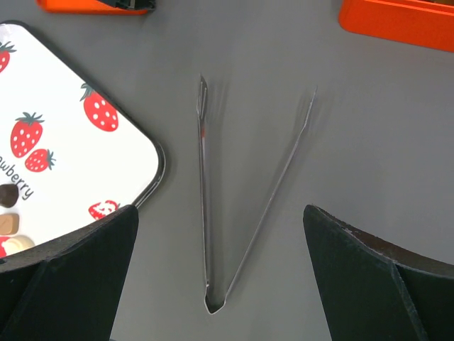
With pixel x increasing to the right, is the image centre's x minus the white strawberry-print tray located at <78, 161>'s x-coordinate negative or positive?
Options: positive | negative
=> positive
Which side should I shove the white strawberry-print tray located at <78, 161> from, left or right, so it slides out of the frame across the more distant side edge?
Options: left | right
=> left
